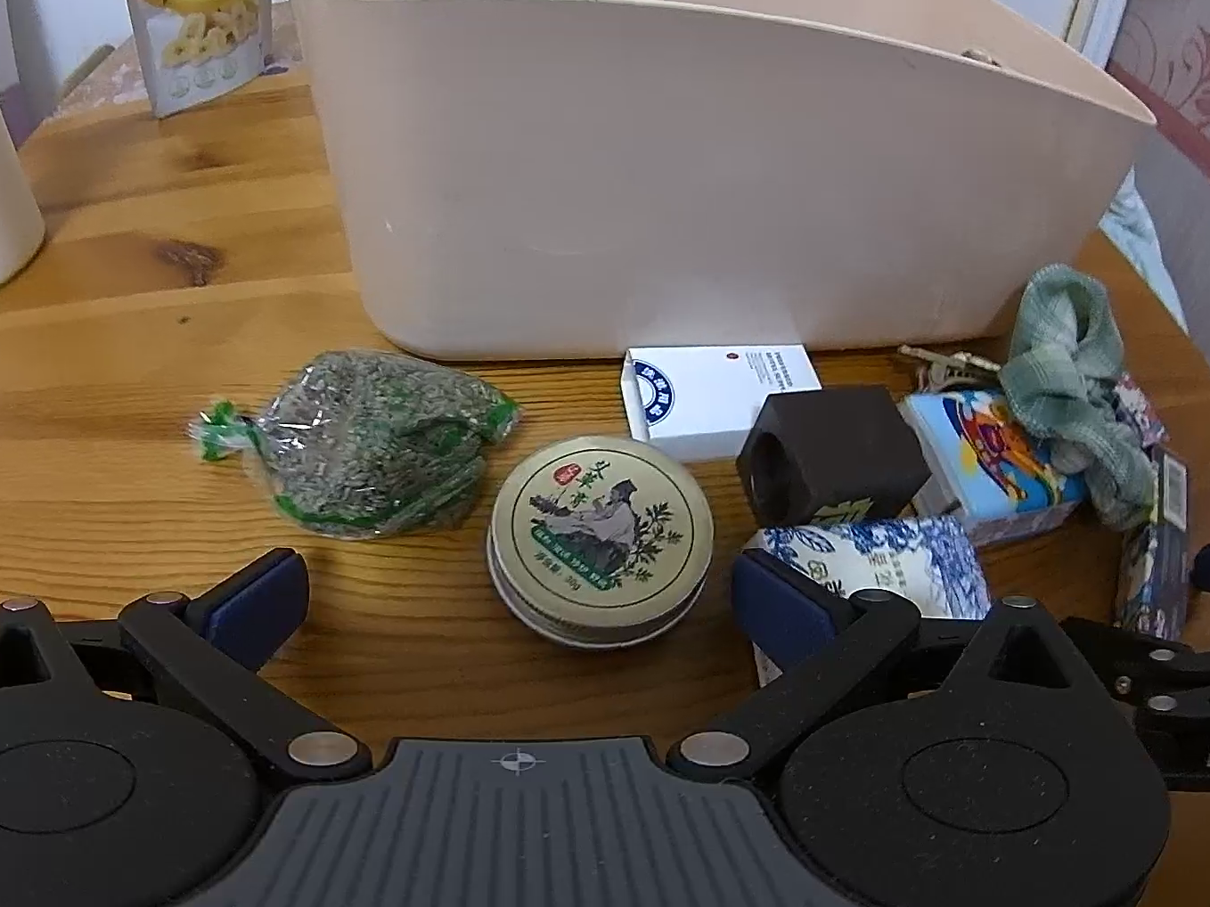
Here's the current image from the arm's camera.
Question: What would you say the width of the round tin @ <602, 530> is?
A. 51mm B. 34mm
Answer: A. 51mm

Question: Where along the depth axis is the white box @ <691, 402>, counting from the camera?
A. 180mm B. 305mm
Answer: A. 180mm

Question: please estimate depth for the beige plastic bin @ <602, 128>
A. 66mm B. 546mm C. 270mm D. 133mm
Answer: D. 133mm

